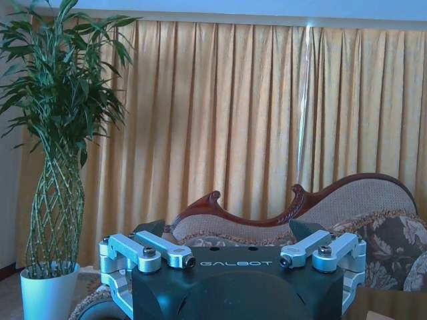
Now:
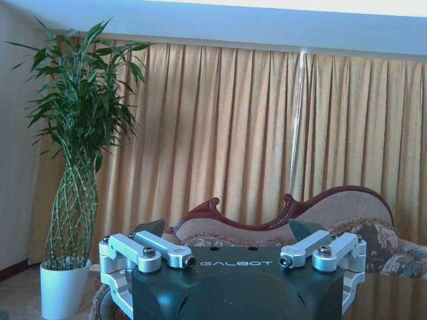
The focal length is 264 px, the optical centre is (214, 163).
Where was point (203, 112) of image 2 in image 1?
[199, 96]
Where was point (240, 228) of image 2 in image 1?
[244, 224]
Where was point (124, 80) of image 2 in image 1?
[109, 62]
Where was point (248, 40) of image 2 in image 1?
[248, 12]
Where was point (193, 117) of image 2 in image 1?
[189, 102]
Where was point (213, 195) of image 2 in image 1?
[214, 188]
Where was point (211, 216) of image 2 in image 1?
[212, 211]
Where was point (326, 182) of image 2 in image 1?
[338, 170]
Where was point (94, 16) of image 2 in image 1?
out of view
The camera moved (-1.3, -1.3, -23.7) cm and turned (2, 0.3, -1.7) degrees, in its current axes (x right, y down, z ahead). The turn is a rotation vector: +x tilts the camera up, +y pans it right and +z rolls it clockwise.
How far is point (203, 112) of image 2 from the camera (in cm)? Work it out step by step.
Same point in image 1: (199, 96)
Lens distortion: small
Without the rotation = (199, 96) rotated by (-2, -0.3, 1.7) degrees = (200, 105)
Parallax in y = 105 - 112 = -7 px, too small to triangulate
Depth by eye ~ 263.2 cm
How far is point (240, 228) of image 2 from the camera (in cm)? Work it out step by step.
Same point in image 1: (244, 224)
Lens distortion: small
Without the rotation = (244, 224) rotated by (-2, -0.3, 1.7) degrees = (241, 235)
Parallax in y = 235 - 228 = 7 px, too small to triangulate
Depth by eye ~ 197.6 cm
